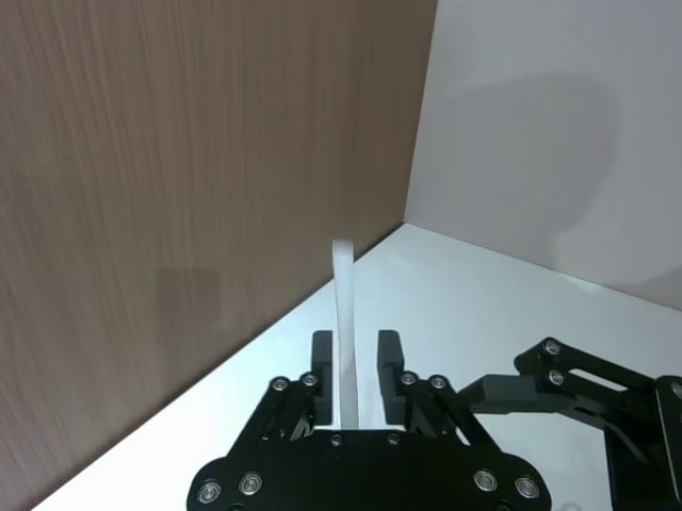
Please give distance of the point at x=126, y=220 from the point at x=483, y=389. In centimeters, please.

Approx. 24.2 cm.

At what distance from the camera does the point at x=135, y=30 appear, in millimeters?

Approx. 240 mm.

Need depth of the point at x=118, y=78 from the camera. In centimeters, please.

Approx. 24.1 cm.

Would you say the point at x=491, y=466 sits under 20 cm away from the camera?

Yes.

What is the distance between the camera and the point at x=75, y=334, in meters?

Approx. 0.273 m.

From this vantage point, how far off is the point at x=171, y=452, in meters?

Approx. 0.331 m.

